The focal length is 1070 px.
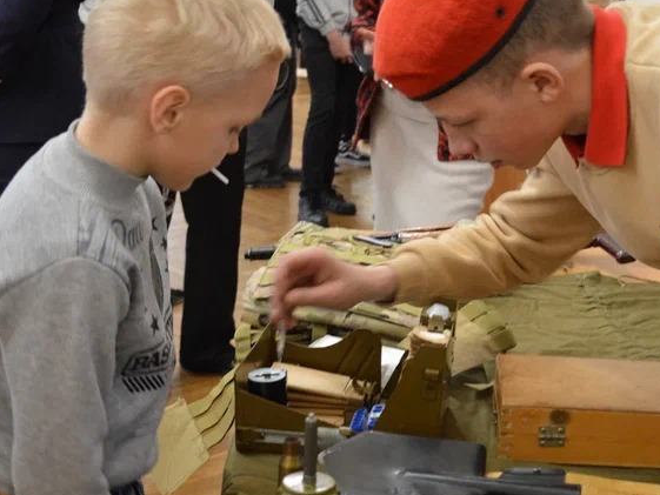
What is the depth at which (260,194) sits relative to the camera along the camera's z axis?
531 cm

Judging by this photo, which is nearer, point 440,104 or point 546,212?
point 440,104

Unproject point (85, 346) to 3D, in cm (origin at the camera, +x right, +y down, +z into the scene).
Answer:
(-26, 11, 118)

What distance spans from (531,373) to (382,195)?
1.87m

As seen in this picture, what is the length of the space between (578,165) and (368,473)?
458mm

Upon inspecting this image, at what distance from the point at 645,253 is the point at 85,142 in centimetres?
69

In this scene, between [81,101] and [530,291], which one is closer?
[530,291]

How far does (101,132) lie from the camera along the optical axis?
128 cm

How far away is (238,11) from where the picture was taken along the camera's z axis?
4.20 feet

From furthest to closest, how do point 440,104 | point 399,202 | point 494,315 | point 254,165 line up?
point 254,165
point 399,202
point 494,315
point 440,104

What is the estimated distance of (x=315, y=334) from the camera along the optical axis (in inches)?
70.0

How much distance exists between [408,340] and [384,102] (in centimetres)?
168

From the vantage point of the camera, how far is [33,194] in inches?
48.8

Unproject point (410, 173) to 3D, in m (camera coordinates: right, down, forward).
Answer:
(0.24, -0.23, 3.23)

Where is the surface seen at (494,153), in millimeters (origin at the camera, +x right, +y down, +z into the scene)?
(198, -113, 1268)

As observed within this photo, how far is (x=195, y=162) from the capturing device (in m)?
1.31

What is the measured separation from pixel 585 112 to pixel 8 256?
666 millimetres

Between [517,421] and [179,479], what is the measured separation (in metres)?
0.45

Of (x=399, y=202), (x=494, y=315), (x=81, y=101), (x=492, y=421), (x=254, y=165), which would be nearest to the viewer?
(x=492, y=421)

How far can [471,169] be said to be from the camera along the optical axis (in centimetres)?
310

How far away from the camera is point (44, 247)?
1.19m

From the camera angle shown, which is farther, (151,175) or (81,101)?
(81,101)

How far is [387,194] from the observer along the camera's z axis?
3324 mm
